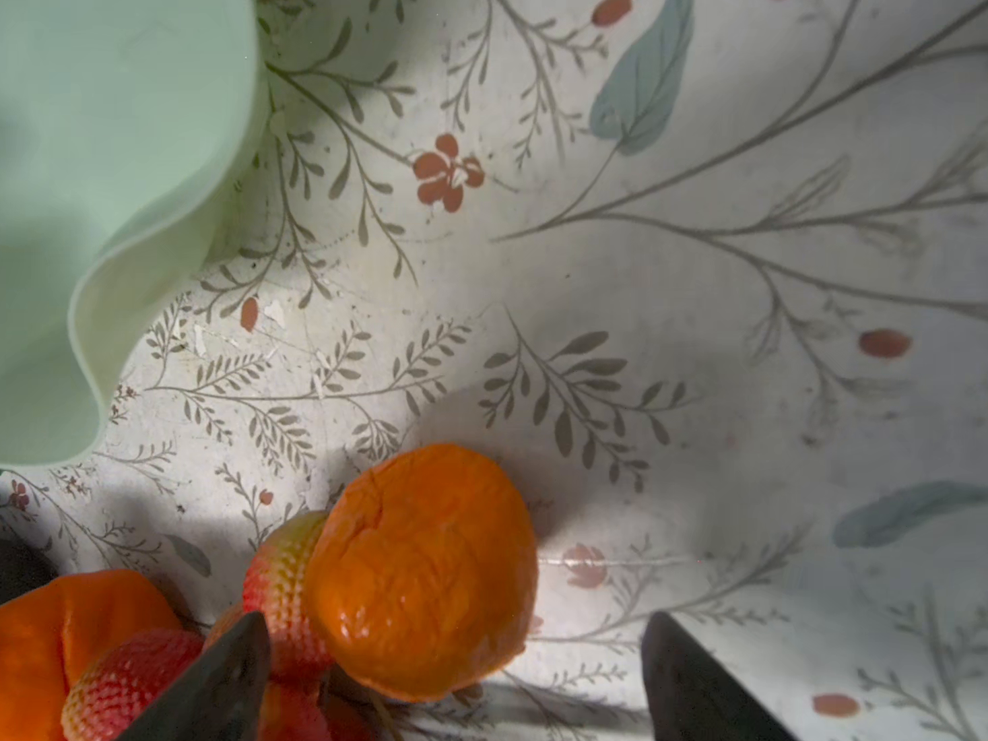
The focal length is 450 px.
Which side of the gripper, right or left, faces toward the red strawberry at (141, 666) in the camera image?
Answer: left
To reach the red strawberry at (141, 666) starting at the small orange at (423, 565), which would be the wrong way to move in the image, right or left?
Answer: right
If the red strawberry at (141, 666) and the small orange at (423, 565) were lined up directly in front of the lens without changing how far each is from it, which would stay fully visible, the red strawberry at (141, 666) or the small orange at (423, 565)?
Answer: the small orange
